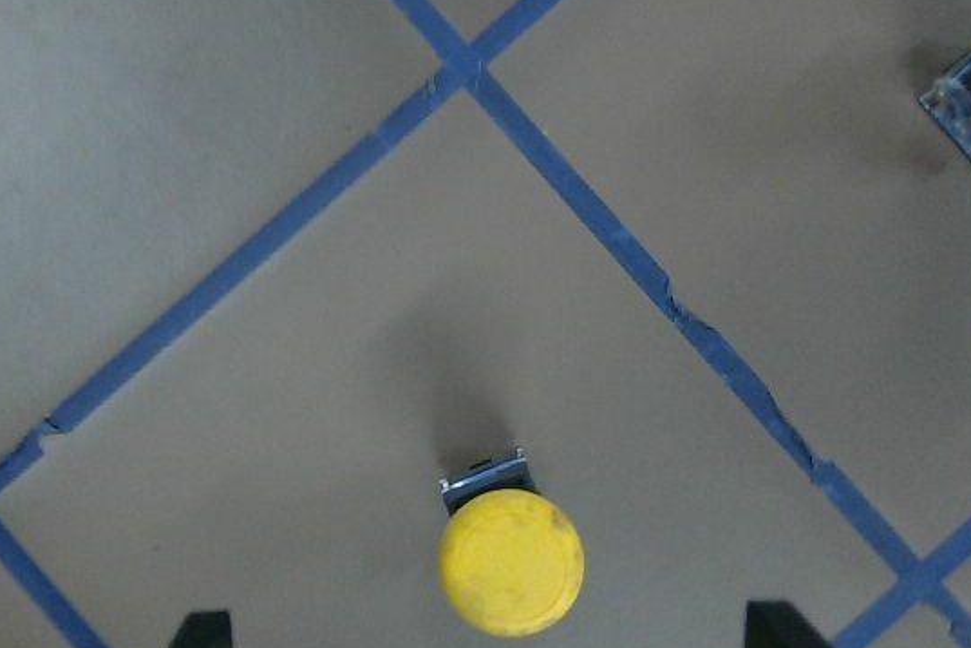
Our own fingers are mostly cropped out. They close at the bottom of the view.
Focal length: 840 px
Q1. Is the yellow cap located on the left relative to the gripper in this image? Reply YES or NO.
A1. NO

